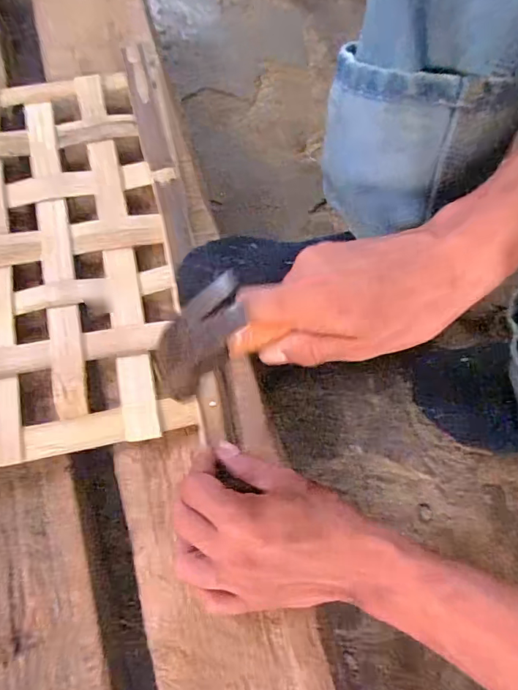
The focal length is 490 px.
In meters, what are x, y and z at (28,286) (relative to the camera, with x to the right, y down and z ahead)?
(-0.184, -0.046, 0.376)

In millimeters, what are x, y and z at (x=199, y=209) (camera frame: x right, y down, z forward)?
(-53, -118, 426)

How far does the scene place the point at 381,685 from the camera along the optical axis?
1.160ft

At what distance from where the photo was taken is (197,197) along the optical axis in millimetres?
433

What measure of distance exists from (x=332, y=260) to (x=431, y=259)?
0.049 metres

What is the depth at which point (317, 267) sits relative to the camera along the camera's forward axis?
0.263 m

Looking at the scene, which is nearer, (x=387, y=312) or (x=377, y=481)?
(x=387, y=312)

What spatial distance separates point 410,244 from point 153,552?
0.250 m

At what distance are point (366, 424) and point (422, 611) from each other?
0.564ft

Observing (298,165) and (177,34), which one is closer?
(298,165)

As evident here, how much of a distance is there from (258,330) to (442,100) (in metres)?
0.173

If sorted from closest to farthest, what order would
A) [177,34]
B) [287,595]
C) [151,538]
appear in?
[287,595] → [151,538] → [177,34]

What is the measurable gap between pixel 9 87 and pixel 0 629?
18.08 inches

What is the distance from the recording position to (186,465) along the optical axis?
34.0 centimetres

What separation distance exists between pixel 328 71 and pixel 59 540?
1.840 feet

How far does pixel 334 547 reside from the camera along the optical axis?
0.901 ft

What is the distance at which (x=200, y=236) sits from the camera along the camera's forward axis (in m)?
0.415

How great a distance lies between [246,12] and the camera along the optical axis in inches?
24.39

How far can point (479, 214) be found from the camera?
0.254m

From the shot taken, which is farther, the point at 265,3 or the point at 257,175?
the point at 265,3

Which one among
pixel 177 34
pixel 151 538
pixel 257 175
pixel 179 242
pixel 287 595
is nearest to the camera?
pixel 287 595

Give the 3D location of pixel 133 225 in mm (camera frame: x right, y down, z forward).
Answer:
(-106, -101, 406)

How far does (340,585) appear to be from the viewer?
28.1 centimetres
